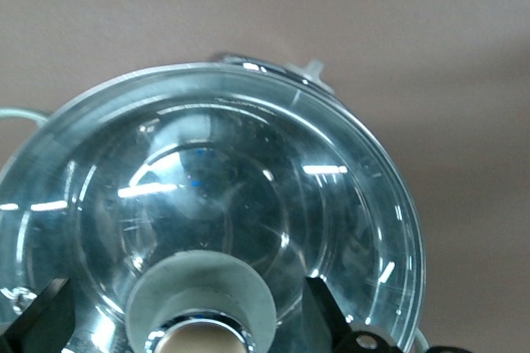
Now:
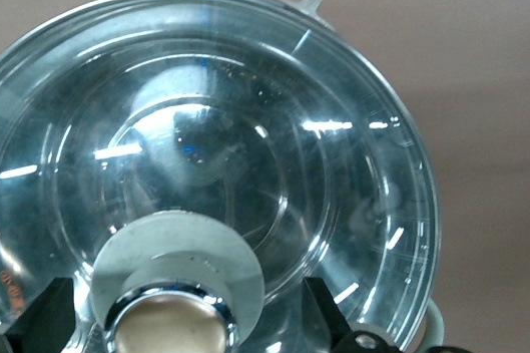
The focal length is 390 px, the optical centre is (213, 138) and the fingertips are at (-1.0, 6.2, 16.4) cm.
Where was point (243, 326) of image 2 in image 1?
[260, 350]
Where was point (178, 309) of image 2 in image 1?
[207, 335]
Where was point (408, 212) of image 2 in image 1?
[397, 247]
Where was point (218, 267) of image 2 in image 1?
[238, 298]
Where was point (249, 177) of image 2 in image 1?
[253, 212]
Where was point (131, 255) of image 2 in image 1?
[165, 288]
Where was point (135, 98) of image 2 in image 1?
[152, 143]
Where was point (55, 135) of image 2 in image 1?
[83, 176]
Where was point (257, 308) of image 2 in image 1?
[270, 334]
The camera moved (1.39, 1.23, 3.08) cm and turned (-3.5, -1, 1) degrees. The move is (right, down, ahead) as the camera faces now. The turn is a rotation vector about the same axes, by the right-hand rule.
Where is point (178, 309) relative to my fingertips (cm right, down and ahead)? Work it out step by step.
Match in image 1: (207, 335)
Lens distortion: small
With the camera's turn undone = (207, 335) rotated by (3.5, 1, -1) degrees = (217, 306)
Parallax in x = 217 − 178 = 39 px
Pixels from centre = 217 − 213 = 4 px
Depth = (focal length × move right − pixels from centre × move ahead) / parallax = (390 × 1.39 − 4 × 3.08) / 39 = (542.1 − 12.32) / 39 = 529.78 / 39 = 13.6 cm
Right of the camera = (x − centre x) × depth / focal length = (178 − 213) × 13.6 / 390 = -1.2 cm
Down from the camera = (y − centre y) × depth / focal length = (309 − 138) × 13.6 / 390 = 6.0 cm
From the fingertips = (right, down, depth) − fingertips = (-1.2, 6.0, 13.6) − (-1.0, 6.2, 16.4) = (-0.2, -0.2, -2.8) cm
Between the fingers? maybe
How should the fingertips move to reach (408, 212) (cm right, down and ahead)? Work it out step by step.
Match in image 1: (397, 247)
Lens distortion: small, but there's too little parallax to triangulate reliably
Depth by eye ≈ 18.2 cm
Right of the camera = (x − centre x) × depth / focal length = (408 − 213) × 18.2 / 390 = 9.1 cm
Down from the camera = (y − centre y) × depth / focal length = (212 − 138) × 18.2 / 390 = 3.5 cm
From the fingertips = (right, down, depth) − fingertips = (9.1, 3.5, 18.2) − (-1.0, 6.2, 16.4) = (10.1, -2.7, 1.8) cm
Between the fingers? no
